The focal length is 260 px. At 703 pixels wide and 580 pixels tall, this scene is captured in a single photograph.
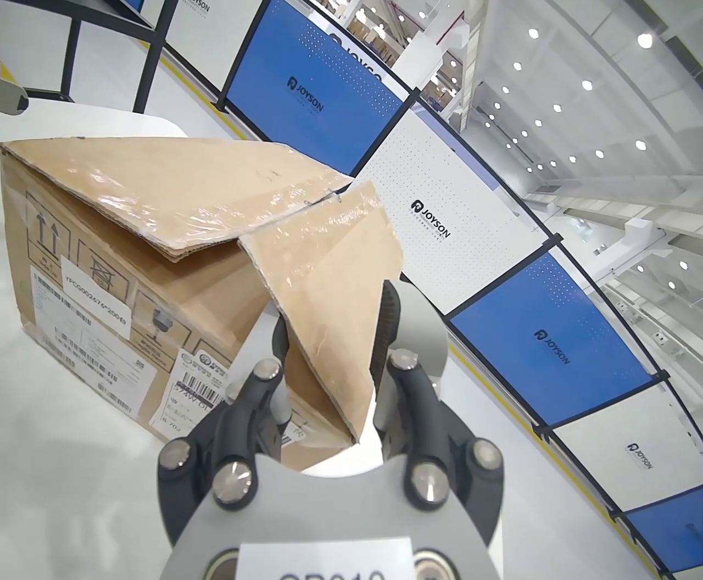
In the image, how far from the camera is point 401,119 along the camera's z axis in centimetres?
203.5

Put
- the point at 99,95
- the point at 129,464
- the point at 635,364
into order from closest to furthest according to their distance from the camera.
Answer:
the point at 129,464 < the point at 99,95 < the point at 635,364

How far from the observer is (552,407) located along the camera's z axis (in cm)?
236.7

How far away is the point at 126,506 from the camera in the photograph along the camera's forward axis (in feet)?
0.589

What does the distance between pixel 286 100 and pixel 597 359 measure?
3.426 metres

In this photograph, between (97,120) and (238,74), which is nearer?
(97,120)

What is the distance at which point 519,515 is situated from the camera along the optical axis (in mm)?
1472

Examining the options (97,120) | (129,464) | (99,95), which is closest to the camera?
(129,464)

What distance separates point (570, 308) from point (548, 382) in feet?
2.401

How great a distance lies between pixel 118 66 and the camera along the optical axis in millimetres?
1746

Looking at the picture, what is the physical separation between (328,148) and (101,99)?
1.578 metres

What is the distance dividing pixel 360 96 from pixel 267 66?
0.913 metres

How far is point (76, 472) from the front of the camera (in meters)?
0.174

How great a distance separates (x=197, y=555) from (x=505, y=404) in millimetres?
2759

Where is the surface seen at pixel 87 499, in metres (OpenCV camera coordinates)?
(-0.176, 0.140, 0.169)

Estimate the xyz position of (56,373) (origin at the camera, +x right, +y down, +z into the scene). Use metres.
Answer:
(-0.229, 0.063, 0.200)

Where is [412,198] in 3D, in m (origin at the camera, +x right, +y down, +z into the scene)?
(0.581, -0.794, 2.224)

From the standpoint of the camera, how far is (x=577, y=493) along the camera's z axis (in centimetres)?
207.2

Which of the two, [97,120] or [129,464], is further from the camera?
[97,120]

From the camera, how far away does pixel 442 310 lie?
2.491 m

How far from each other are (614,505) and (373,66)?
180.75 inches

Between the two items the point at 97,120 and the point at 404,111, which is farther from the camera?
the point at 404,111

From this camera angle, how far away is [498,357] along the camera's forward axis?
7.950 feet
